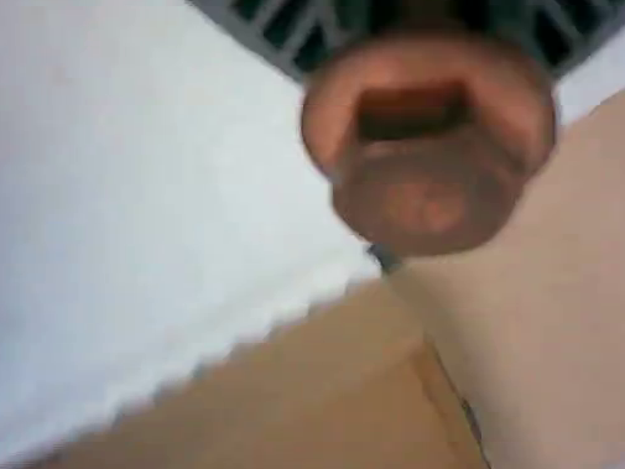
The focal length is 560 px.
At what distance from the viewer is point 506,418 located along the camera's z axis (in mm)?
322

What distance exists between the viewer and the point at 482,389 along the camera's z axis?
1.084 feet

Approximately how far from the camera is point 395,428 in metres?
0.33

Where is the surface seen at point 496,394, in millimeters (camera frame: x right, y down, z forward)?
(103, 89, 328)

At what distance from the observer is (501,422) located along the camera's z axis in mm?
321

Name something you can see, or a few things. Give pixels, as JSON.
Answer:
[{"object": "bolt", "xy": [425, 137]}]

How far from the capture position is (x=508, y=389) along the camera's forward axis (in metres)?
0.33

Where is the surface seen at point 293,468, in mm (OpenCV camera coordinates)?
(-11, 135, 332)

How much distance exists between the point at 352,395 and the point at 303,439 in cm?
3.9

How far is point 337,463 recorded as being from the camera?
33.0 cm

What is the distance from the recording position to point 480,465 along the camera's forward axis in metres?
0.31

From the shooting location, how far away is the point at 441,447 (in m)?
0.32
